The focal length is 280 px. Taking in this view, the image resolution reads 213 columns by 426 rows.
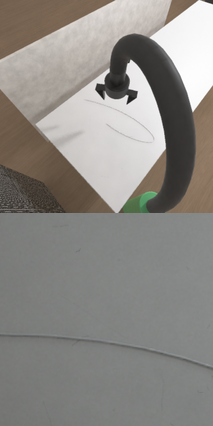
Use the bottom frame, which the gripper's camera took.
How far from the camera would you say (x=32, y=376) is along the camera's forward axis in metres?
0.31

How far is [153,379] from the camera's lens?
0.941 ft

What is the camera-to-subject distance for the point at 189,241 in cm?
29.1

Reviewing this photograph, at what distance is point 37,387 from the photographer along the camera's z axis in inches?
12.17
